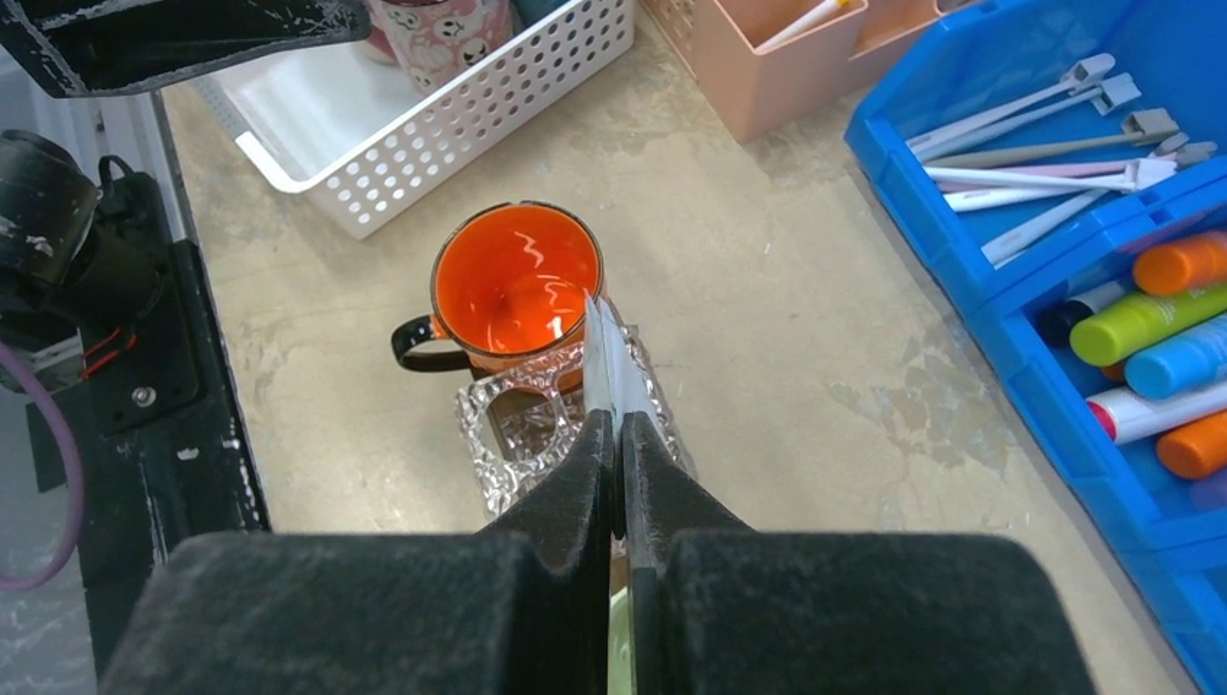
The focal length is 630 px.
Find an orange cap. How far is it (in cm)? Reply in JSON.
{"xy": [1178, 267], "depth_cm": 33.7}
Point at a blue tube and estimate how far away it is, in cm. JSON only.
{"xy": [1178, 365], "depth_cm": 34.1}
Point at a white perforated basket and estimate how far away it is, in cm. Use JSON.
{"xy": [385, 159], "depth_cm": 40.8}
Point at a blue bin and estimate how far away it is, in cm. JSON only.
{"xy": [999, 51], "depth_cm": 39.5}
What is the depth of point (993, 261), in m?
0.417
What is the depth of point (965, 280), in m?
0.376
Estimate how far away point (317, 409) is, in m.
0.424
